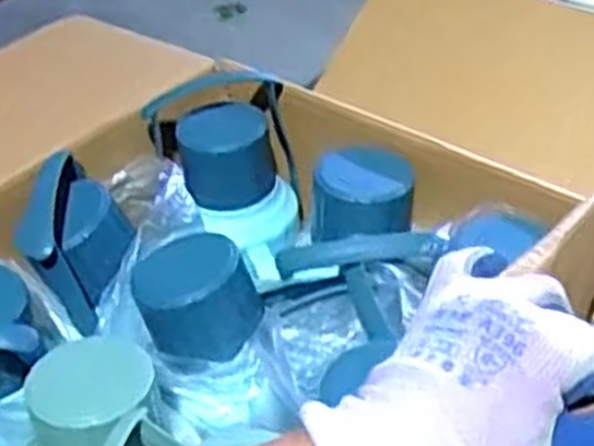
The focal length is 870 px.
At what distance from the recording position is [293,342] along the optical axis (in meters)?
0.785

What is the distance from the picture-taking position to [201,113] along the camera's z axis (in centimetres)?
96.9

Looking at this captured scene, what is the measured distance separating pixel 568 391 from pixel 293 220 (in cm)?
71.9

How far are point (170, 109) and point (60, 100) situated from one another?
1.302ft

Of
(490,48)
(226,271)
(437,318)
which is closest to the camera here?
(437,318)

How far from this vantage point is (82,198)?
83.1 centimetres

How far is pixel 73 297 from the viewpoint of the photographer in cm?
82.7

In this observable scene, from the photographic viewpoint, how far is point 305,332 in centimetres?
79.2

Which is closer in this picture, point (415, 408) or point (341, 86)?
point (415, 408)

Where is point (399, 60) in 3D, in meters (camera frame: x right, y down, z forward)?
(0.134, -0.213, 1.150)

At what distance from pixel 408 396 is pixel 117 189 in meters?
0.677

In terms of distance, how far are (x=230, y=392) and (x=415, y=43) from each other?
1.882ft

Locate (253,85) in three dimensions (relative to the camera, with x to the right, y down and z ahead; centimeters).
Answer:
(-5.0, -15.8, 100.8)

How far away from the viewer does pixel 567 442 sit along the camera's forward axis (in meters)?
0.326

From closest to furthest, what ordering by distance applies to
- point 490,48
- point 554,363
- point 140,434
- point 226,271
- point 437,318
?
1. point 554,363
2. point 437,318
3. point 140,434
4. point 226,271
5. point 490,48

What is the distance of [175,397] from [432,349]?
462 mm

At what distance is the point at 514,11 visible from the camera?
110.1cm

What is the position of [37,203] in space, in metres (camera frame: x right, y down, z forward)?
(-0.253, -0.019, 0.850)

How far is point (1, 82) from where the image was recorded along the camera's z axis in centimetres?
116.6

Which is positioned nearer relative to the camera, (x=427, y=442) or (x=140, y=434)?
(x=427, y=442)

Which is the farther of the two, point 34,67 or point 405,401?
point 34,67

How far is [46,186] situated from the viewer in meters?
0.851

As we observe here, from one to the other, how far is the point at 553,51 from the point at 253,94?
15.16 inches
